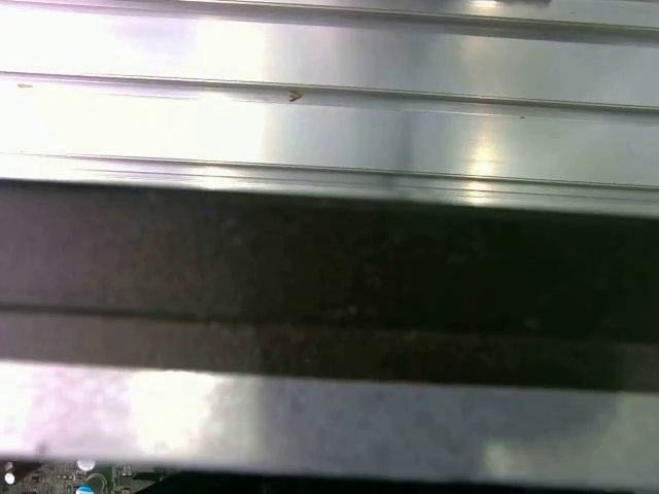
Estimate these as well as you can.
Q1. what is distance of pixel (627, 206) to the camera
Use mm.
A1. 209 millimetres

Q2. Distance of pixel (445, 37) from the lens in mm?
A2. 203 millimetres

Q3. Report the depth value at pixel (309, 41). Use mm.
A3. 202 millimetres

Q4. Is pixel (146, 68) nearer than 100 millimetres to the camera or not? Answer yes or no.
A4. no

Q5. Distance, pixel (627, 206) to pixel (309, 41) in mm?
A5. 183 millimetres

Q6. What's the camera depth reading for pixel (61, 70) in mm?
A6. 199 millimetres

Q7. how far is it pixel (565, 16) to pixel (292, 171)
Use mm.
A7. 156 millimetres

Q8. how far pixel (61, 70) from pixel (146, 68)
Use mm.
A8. 42 millimetres

